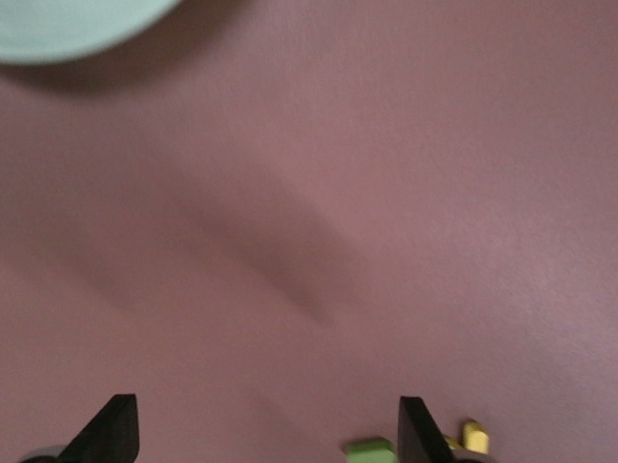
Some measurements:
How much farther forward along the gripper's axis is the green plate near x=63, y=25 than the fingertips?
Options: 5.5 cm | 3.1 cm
3.1 cm

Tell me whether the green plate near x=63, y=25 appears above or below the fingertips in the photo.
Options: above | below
above

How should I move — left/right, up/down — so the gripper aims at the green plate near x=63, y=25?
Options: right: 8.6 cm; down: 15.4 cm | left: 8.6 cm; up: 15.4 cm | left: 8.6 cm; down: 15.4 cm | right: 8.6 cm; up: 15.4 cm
left: 8.6 cm; up: 15.4 cm

